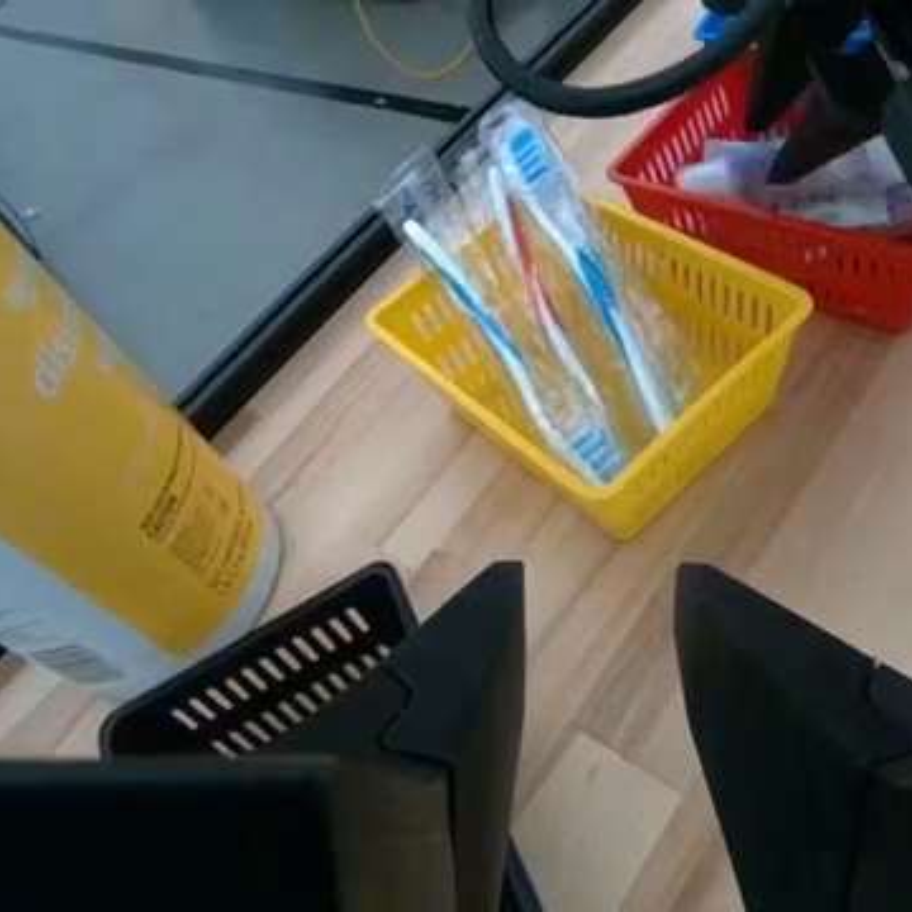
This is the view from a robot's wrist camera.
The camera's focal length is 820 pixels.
The gripper should back off from the yellow basket at pixel [738, 312]; which way should it move sideways? Answer: Left.
hey, in this photo is the yellow basket at pixel [738, 312] on the left or right side of the white-and-blue toothbrush at pixel [586, 447]? Answer: Right.
